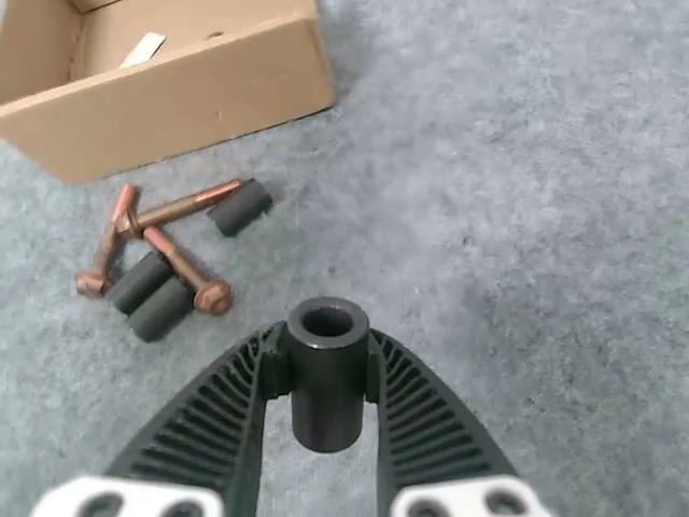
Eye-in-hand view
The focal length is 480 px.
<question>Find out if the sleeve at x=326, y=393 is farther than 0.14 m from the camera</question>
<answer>nope</answer>
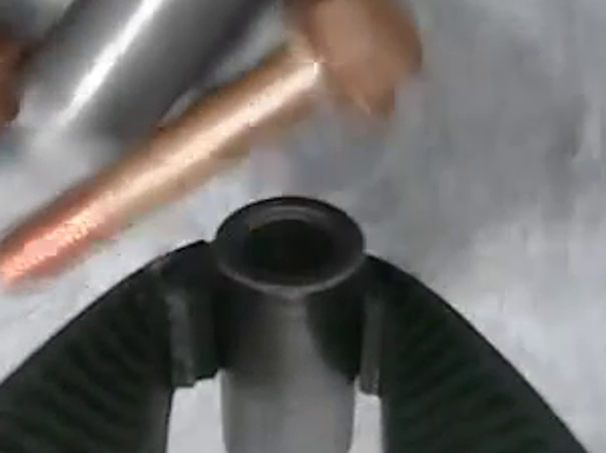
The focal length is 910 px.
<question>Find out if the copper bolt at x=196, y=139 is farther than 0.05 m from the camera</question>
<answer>yep</answer>
